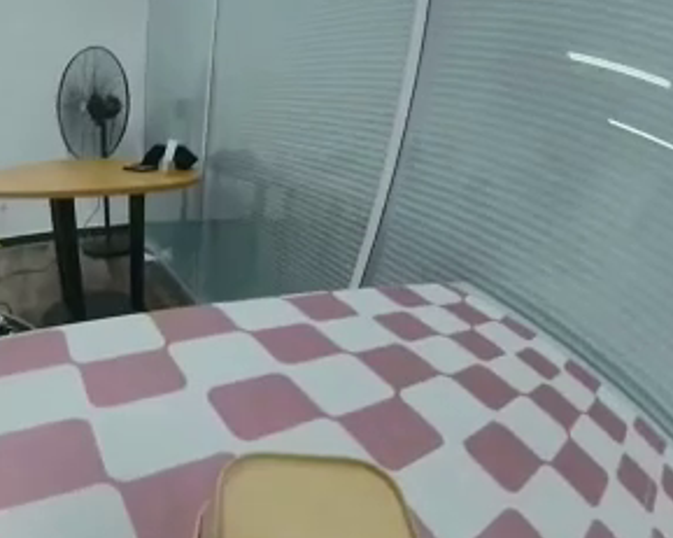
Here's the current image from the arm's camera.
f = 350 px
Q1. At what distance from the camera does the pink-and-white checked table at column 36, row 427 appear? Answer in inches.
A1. 6.2 in

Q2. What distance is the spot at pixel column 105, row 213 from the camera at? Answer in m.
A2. 2.448 m

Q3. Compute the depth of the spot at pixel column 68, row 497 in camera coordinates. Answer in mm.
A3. 125 mm

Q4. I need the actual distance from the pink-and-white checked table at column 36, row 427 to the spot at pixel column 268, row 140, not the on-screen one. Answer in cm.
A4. 126.4 cm

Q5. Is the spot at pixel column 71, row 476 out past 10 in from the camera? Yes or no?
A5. no

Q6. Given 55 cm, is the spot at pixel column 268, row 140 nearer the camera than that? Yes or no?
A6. no

